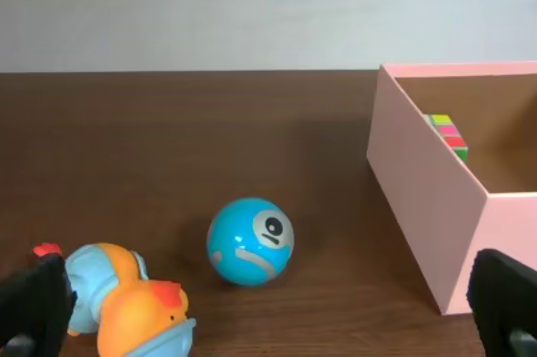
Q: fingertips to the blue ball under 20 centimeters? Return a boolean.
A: true
